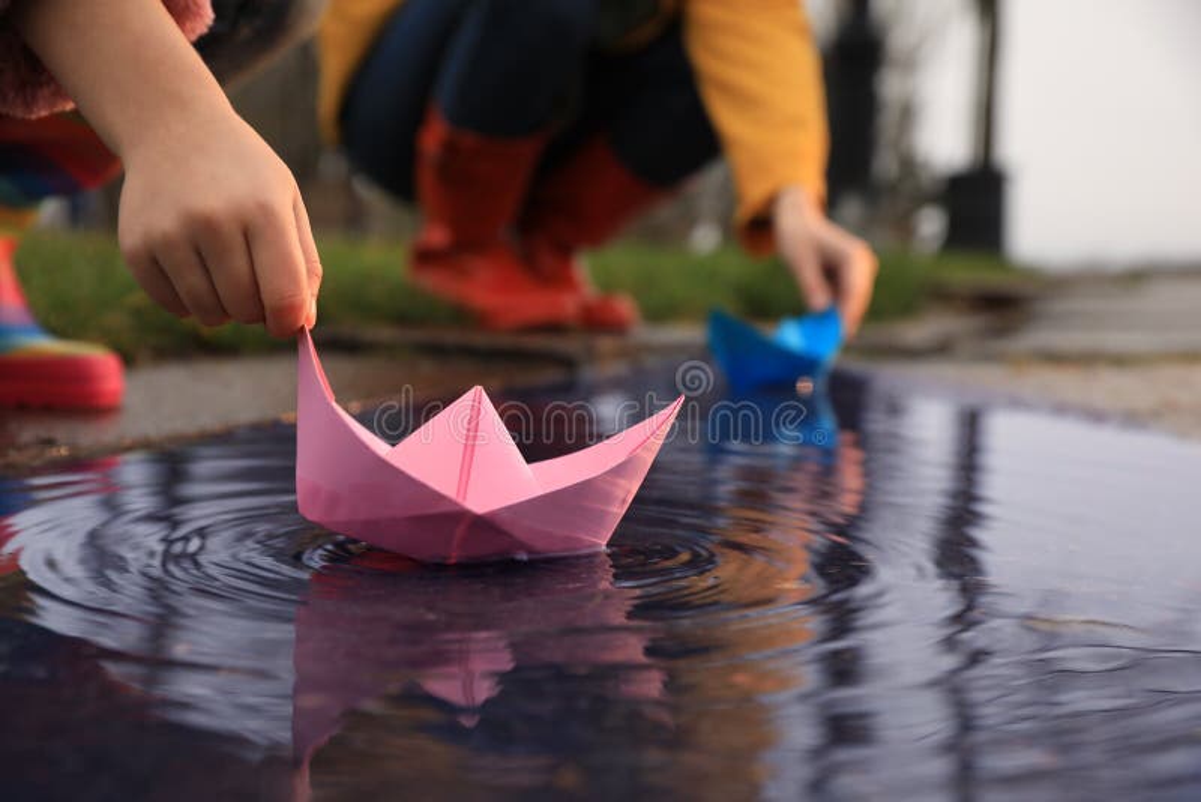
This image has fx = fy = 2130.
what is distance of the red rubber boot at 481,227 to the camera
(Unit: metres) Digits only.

2.36

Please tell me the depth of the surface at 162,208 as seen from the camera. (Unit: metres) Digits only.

1.09

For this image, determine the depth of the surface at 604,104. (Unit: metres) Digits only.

2.32

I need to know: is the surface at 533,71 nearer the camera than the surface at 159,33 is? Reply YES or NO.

NO

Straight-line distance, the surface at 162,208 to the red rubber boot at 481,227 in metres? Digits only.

1.27

